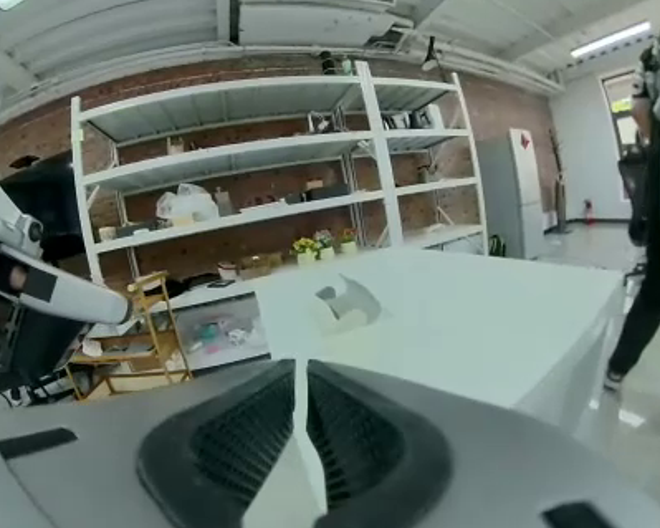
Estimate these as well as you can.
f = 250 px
[request] Checking: how far is the surface at (505,199) from my camera right now? Give it in meters.
[reply] About 2.58 metres.
[request] For this image, determine the depth of the surface at (262,176). Give it in meters.
[reply] About 2.03 metres.
[request] Estimate the distance between the camera and the surface at (368,52). Give it in meters.
[reply] About 2.11 metres.
[request] Along the viewing direction, how far away is the surface at (330,312)? Give it in meters.
[reply] About 0.50 metres.
